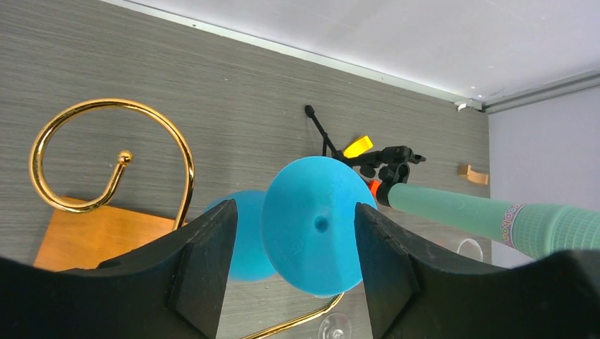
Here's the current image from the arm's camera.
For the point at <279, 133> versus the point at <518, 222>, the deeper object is the point at <279, 133>.
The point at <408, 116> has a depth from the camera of twenty-six inches.
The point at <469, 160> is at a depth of twenty-nine inches.
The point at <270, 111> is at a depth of twenty inches.
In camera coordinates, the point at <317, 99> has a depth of twenty-two inches.
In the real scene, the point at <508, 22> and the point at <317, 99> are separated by thirteen inches, point to point.
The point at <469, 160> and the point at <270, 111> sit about twenty inches from each other.
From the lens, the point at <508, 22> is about nineteen inches away.
